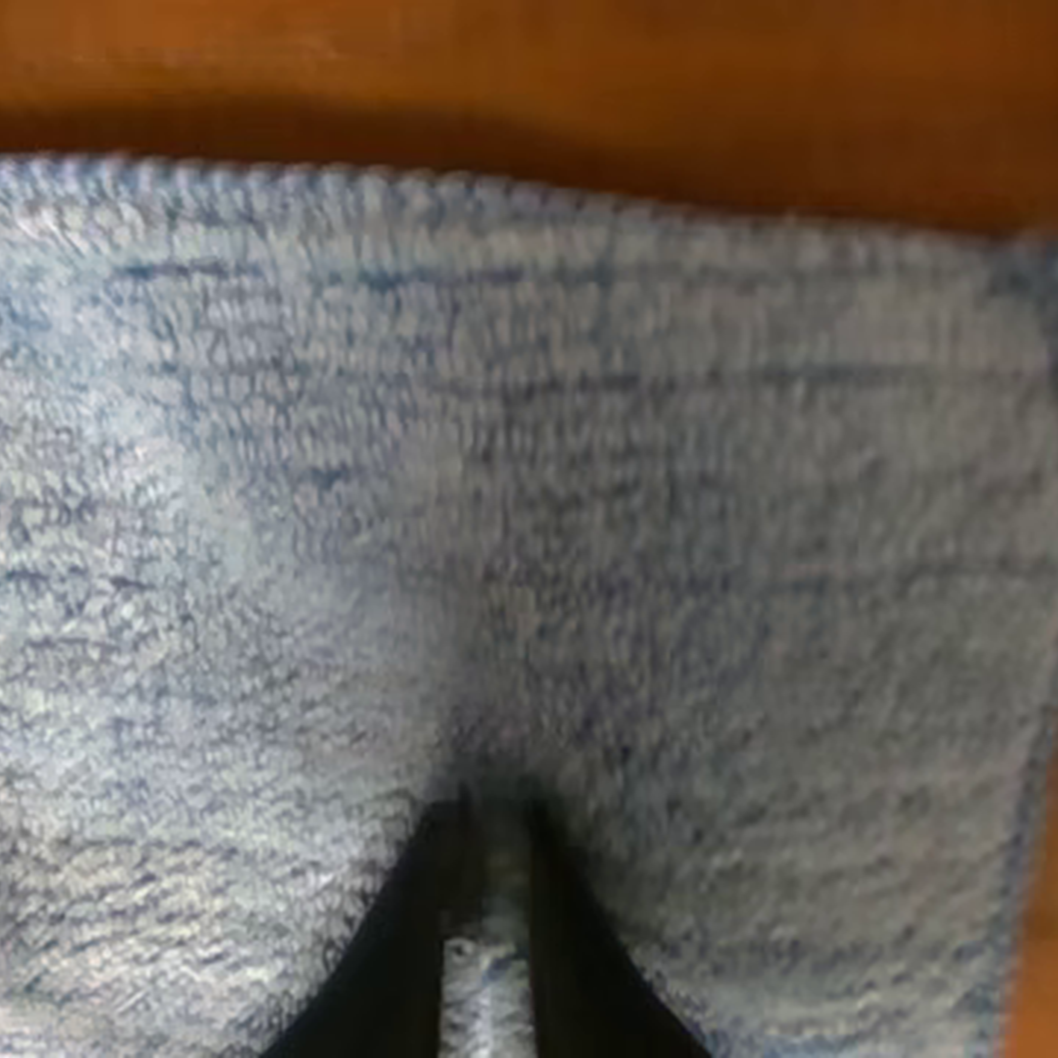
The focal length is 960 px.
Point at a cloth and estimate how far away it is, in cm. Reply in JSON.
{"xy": [160, 512], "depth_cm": 8.8}
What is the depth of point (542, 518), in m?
0.09
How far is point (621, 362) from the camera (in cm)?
8.2
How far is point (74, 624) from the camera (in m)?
0.09
